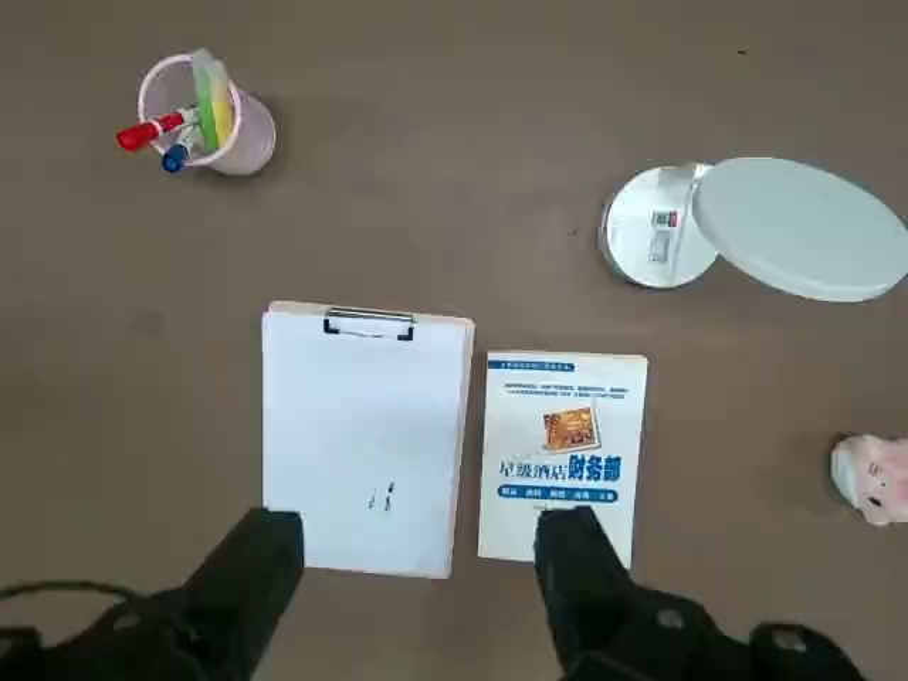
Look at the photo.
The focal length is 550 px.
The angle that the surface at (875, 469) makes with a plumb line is 38 deg.
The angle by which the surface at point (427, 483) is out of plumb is 88 deg.
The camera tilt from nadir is 9 deg.
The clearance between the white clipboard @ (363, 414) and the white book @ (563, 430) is 1.8 centimetres.
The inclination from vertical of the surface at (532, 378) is 89 deg.
